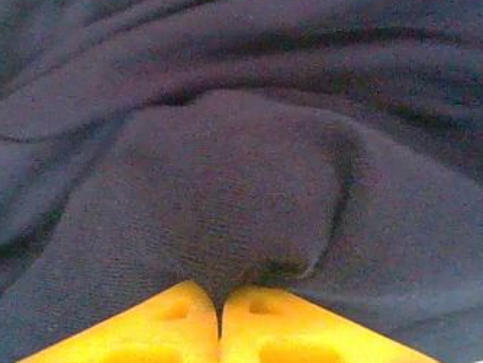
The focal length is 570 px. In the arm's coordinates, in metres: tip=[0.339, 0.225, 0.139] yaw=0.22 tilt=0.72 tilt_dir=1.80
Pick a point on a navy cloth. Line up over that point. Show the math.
Navy cloth: at (369, 96)
Going straight down, the gripper lands at: (219, 284)
Error right in the picture ≈ 0.051 m
Error up in the picture ≈ 0.059 m
Picture right, in the arm's axes = (cos(yaw), sin(yaw)) = (cos(0.22), sin(0.22)) = (0.976, 0.218)
Picture up, in the arm's axes = (-sin(yaw), cos(yaw)) = (-0.218, 0.976)
Move = error right · picture right + error up · picture up = 0.051 · (0.976, 0.218) + 0.059 · (-0.218, 0.976) = (0.037, 0.069) m
Goal = tip + move = (0.339, 0.225) + (0.037, 0.069) = (0.376, 0.294) m
Length of the move = √(0.037² + 0.069²) = 0.078 m
Lined up before moving (within 0.02 m)? 0.078 ≥ 0.02, so no
